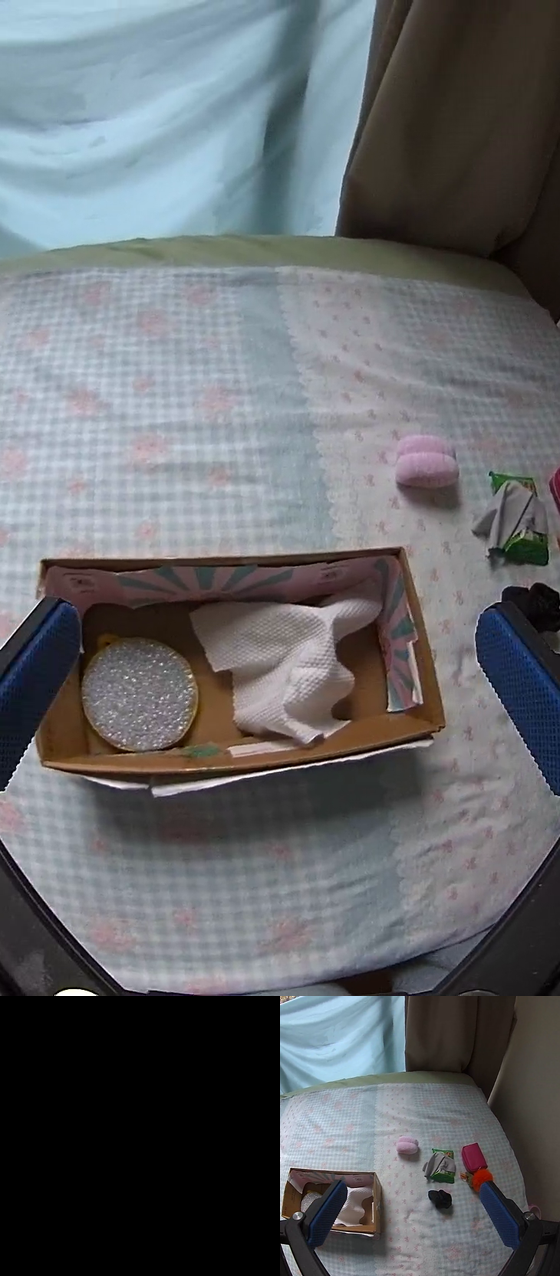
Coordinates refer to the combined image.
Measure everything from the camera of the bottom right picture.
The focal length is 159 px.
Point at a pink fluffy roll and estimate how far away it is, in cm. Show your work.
Location: (407, 1144)
Edge pixels: (396, 1144), (418, 1146)
Apparent span = √((418 − 396)² + (1146 − 1144)²) = 22 px
True span ≈ 7.5 cm
Distance from the camera = focal length × true span ÷ apparent span = 159 × 7.5 ÷ 22 = 54.2 cm
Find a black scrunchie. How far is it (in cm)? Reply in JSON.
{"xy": [440, 1198], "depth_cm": 42.9}
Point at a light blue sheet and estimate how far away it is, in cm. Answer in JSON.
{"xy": [330, 1030], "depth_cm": 73.6}
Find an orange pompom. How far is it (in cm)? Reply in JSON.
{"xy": [481, 1177], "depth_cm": 43.7}
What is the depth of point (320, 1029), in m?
0.708
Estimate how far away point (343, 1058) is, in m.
0.922
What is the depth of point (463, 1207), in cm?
44.1
